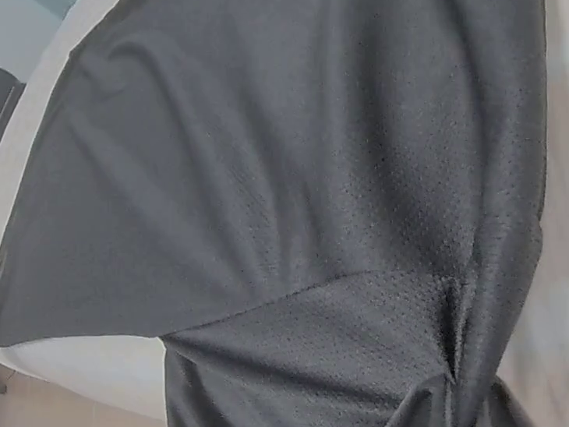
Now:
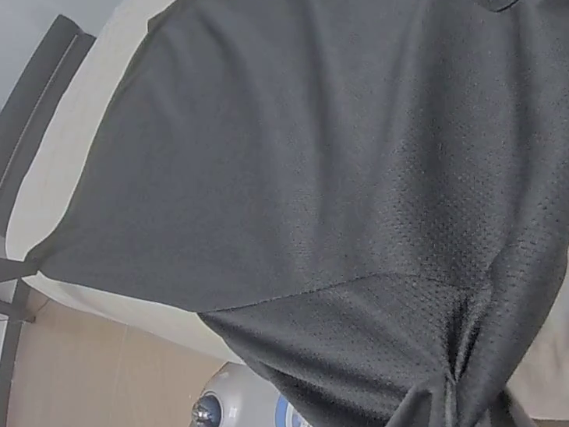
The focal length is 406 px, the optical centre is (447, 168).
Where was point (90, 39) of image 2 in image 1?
[22, 87]
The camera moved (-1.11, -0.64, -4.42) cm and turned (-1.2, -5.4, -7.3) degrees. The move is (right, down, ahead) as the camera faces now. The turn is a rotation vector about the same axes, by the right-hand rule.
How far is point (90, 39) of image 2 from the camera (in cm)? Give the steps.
Same point in image 1: (22, 87)
Lens distortion: too large to triangulate
Depth by eye ≈ 177.2 cm
